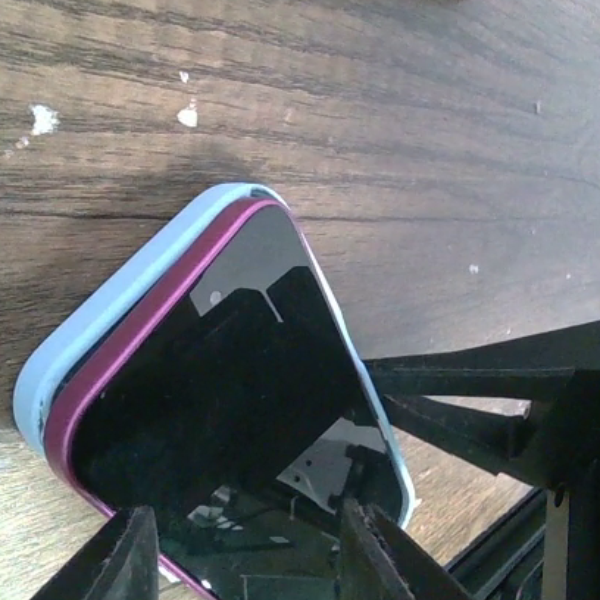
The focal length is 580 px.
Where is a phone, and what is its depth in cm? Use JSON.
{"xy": [225, 412], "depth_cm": 12.2}
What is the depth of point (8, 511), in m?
0.115
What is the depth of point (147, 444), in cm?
10.7
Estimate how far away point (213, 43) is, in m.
0.124
